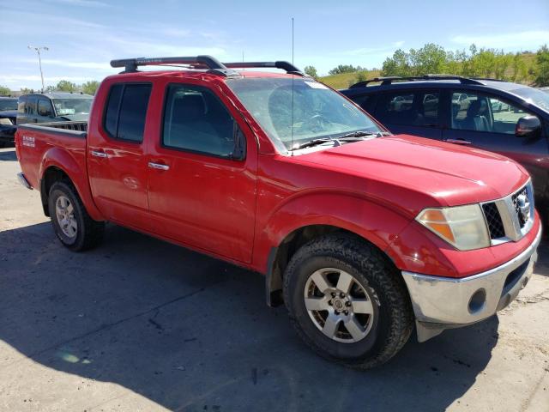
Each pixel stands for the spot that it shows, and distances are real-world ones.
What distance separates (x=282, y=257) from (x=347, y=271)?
1.97 ft

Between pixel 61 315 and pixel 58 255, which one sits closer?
pixel 61 315

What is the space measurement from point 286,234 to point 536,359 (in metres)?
1.81

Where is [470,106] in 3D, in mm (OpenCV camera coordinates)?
(2268, -1156, 5426)

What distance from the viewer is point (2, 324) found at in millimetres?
3580

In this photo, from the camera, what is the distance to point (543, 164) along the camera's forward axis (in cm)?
481

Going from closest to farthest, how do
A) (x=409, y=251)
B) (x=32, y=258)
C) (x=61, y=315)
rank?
(x=409, y=251), (x=61, y=315), (x=32, y=258)

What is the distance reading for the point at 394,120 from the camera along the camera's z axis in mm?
5945

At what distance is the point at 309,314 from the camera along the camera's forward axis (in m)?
3.02

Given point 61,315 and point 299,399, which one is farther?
point 61,315

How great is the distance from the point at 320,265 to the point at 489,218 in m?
1.01

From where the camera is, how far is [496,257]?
2586 mm

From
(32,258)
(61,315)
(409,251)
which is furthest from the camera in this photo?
(32,258)

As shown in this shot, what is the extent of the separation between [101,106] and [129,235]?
177 centimetres

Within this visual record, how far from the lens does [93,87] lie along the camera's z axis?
7050 cm

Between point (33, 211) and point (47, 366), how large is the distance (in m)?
4.56

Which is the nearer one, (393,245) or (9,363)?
(393,245)

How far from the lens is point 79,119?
11.8 meters

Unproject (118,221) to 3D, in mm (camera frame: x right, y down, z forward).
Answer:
(-1506, 153, 4535)

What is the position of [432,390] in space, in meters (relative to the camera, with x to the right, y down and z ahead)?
(0.93, 1.08, 2.76)

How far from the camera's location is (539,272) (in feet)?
14.4

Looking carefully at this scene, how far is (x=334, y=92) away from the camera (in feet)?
14.3

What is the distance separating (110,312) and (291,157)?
6.42ft
